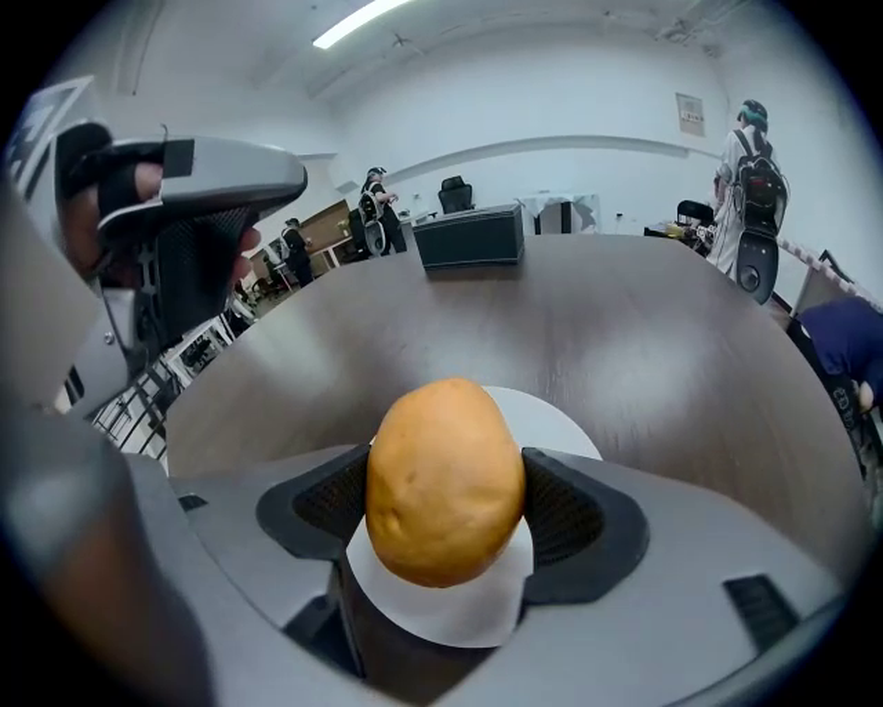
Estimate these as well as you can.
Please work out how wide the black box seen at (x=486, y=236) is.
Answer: approx. 10.3 centimetres
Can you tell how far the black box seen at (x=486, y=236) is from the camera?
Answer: approx. 36.9 centimetres
